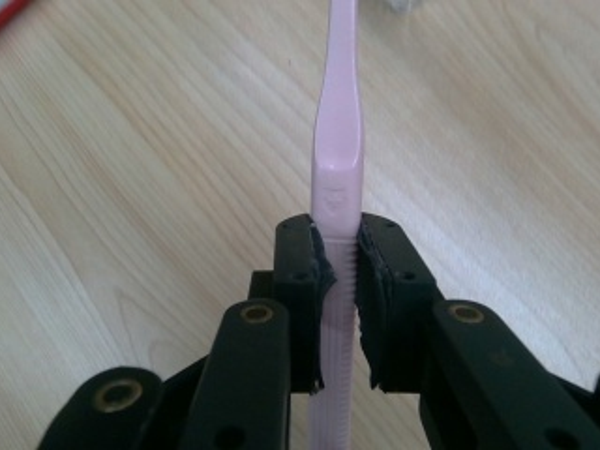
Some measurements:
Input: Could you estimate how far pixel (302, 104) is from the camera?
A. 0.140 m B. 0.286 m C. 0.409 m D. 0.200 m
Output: D
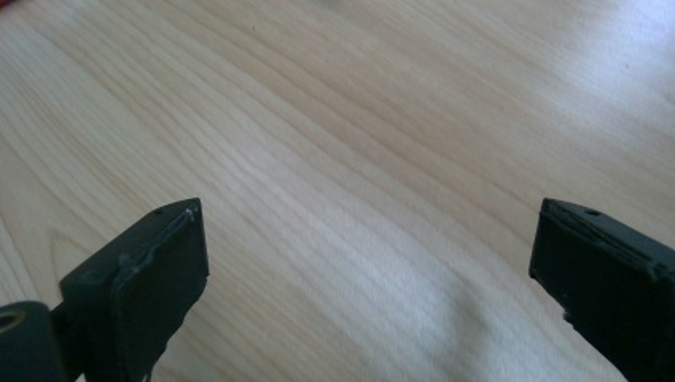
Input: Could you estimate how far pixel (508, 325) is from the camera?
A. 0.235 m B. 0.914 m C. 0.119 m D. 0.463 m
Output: C
